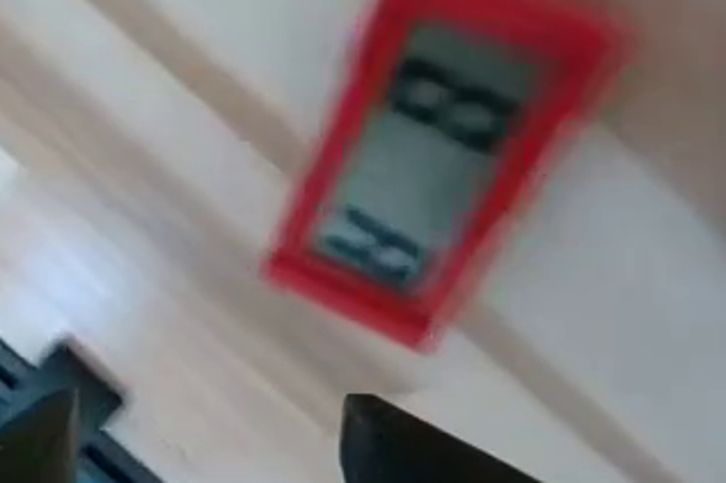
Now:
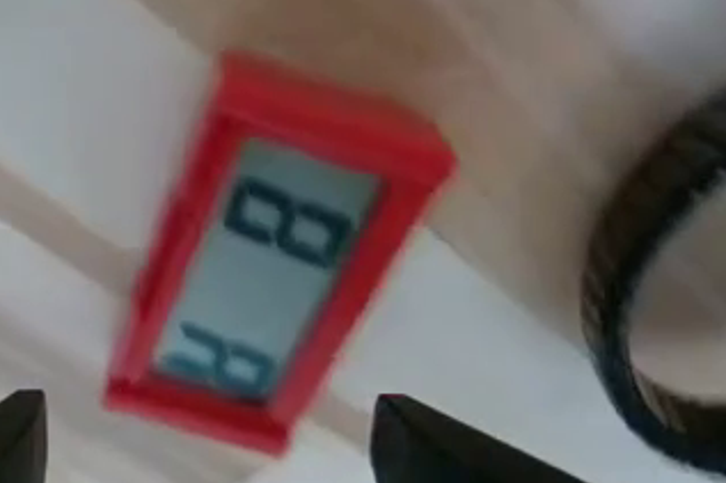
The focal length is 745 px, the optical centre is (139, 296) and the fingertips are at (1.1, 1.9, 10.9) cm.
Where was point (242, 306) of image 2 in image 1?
[401, 191]
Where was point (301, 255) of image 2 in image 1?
[462, 140]
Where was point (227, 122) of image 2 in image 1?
[400, 0]
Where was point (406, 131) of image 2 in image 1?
[579, 11]
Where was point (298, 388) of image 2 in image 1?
[443, 282]
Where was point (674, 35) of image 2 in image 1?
out of view
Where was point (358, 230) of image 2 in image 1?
[521, 116]
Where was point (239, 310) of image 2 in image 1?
[397, 195]
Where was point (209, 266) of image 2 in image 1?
[374, 148]
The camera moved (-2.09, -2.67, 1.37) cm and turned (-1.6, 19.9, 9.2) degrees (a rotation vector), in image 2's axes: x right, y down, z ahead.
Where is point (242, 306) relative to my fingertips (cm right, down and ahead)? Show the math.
Same point in image 1: (401, 191)
Lens distortion: small
Corrected for the turn = (401, 191) rotated by (1.6, -19.9, -9.2) degrees = (113, 157)
Parallax in y = 157 - 306 = -149 px
Pixels from centre = 157 - 296 = -139 px
Depth = (focal length * move down - pixels from centre * move ahead) / parallax = (745 * (-2.67) - (-139) * 1.37) / (-149) = (-1989.15 - (-190.43)) / (-149) = -1798.72 / (-149) = 12.1 cm
Right of the camera = (x - centre x) * depth / focal length = (242 - 139) * 12.1 / 745 = 1.7 cm
Down from the camera = (y - centre y) * depth / focal length = (306 - 296) * 12.1 / 745 = 0.2 cm
From the fingertips = (right, down, depth) - fingertips = (1.7, 0.2, 12.1) - (1.1, 1.9, 10.9) = (0.6, -1.7, 1.2) cm
Between the fingers? no
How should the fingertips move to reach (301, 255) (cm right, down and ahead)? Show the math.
Same point in image 1: (462, 140)
Lens distortion: small
Corrected for the turn = (462, 140) rotated by (1.6, -19.9, -9.2) degrees = (159, 104)
Parallax in y = 104 - 255 = -151 px
Pixels from centre = 104 - 296 = -192 px
Depth = (focal length * move down - pixels from centre * move ahead) / parallax = (745 * (-2.67) - (-192) * 1.37) / (-151) = (-1989.15 - (-263.04)) / (-151) = -1726.11 / (-151) = 11.4 cm
Right of the camera = (x - centre x) * depth / focal length = (301 - 139) * 11.4 / 745 = 2.5 cm
Down from the camera = (y - centre y) * depth / focal length = (255 - 296) * 11.4 / 745 = -0.6 cm
From the fingertips = (right, down, depth) - fingertips = (2.5, -0.6, 11.4) - (1.1, 1.9, 10.9) = (1.4, -2.5, 0.5) cm
Between the fingers? no
